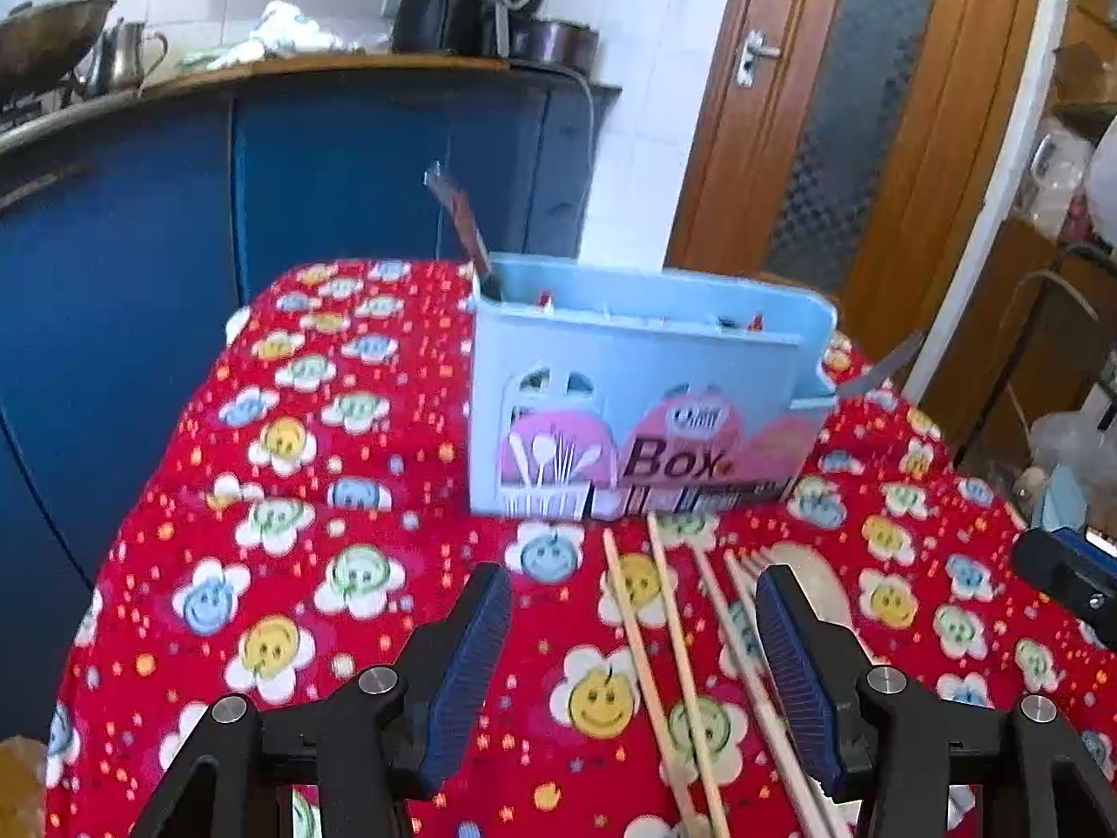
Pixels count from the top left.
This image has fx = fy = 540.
* **the red flowered tablecloth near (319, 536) → the wooden door near (859, 99) length (centimetres):** 159.6
* **camera-to-red flowered tablecloth distance (centimetres):** 21.6
* **depth at the wooden door (centimetres):** 120.4
* **width of the light blue utensil box in scene (centimetres):** 12.4
* **the light blue utensil box depth value (centimetres):** 23.0
